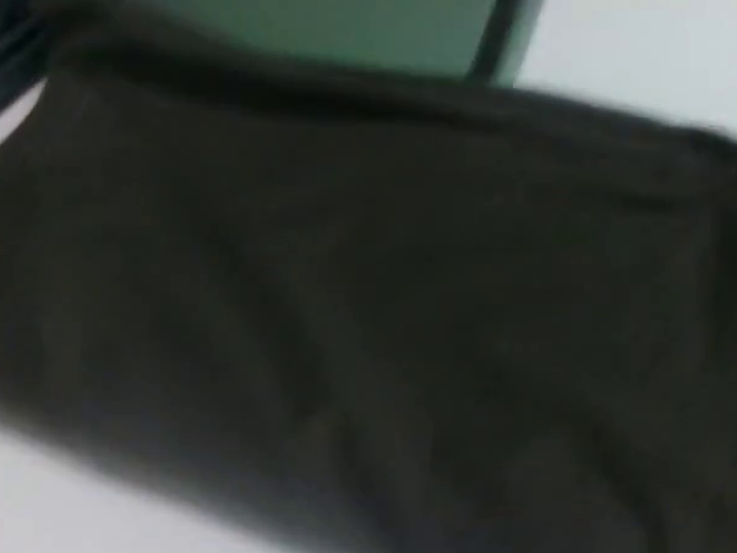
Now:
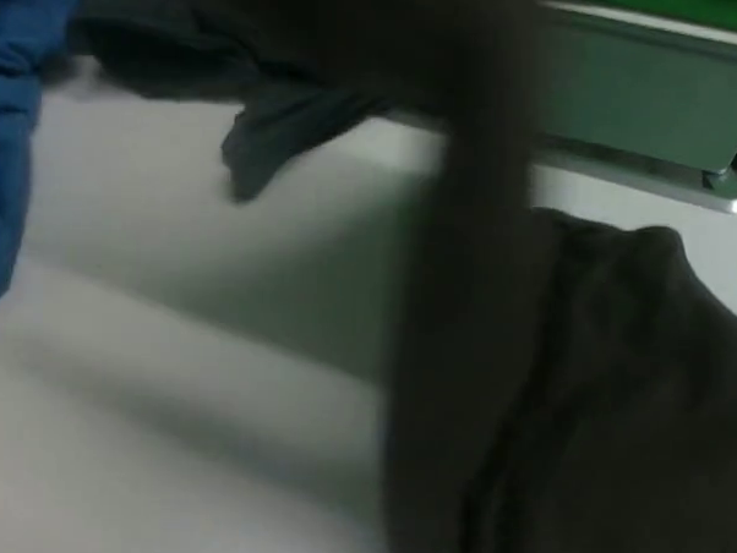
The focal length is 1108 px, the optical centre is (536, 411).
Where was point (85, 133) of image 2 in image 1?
out of view
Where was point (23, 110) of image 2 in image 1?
out of view
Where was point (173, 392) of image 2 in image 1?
out of view
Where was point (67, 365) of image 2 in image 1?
out of view
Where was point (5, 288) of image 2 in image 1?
out of view
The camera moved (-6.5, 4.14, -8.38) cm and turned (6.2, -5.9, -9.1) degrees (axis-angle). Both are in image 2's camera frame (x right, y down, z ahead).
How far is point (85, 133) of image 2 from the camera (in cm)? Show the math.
Same point in image 1: out of view, so can't triangulate
Estimated depth ≈ 71.5 cm
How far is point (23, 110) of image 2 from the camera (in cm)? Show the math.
Same point in image 1: out of view, so can't triangulate
Estimated depth ≈ 69.6 cm
